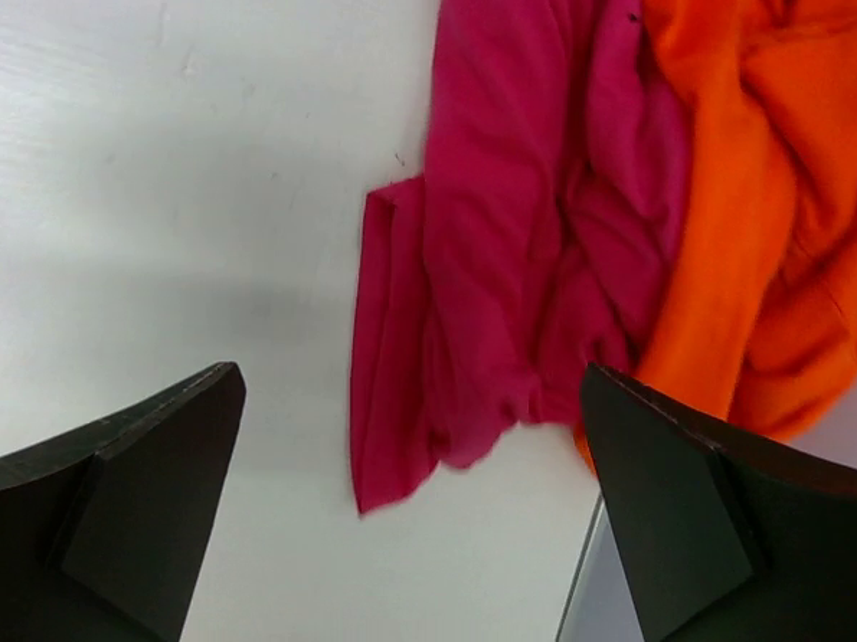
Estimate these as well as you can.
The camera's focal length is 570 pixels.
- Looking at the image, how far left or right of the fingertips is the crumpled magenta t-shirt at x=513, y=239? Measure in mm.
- 44 mm right
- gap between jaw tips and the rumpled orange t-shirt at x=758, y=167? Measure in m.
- 0.178 m
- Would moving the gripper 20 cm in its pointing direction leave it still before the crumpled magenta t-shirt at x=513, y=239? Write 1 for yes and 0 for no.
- 0
